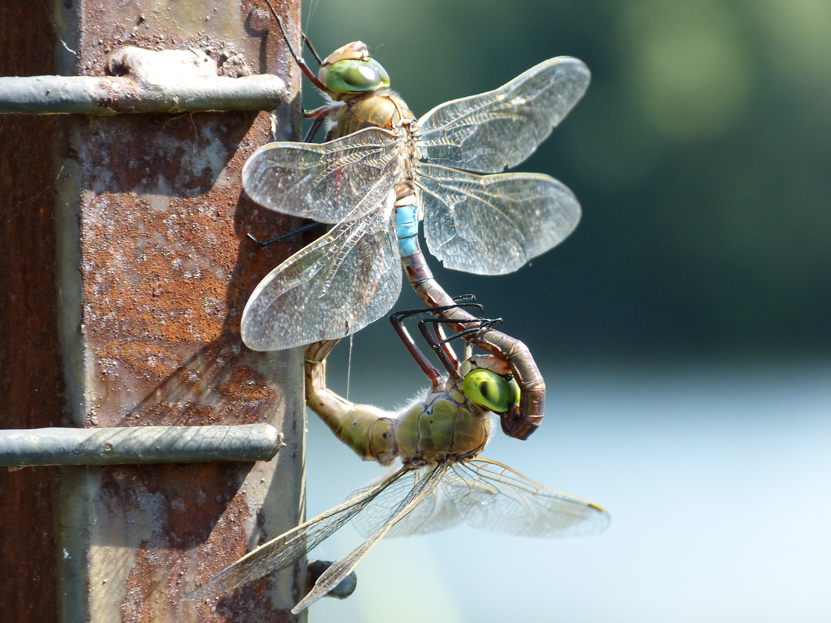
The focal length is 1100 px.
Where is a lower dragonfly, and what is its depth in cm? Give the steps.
Position in the image: (425, 467)
Endpoints: (188, 596), (515, 400)
Apparent size = sqrt((515 - 188)**2 + (596 - 400)**2) = 381 px
Physical size ~ 7.4 cm
Depth = focal length * physical size / apparent size = 1100 * 7.4 / 381 = 21.4 cm
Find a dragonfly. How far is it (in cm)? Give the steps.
Position in the image: (403, 194)
Endpoints: (243, 310), (586, 87)
Apparent size = sqrt((586 - 243)**2 + (310 - 87)**2) = 409 px
Physical size ~ 7.6 cm
Depth = focal length * physical size / apparent size = 1100 * 7.6 / 409 = 20.4 cm
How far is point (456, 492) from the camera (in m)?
0.223
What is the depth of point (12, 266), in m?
0.173
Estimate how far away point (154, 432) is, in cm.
16.3
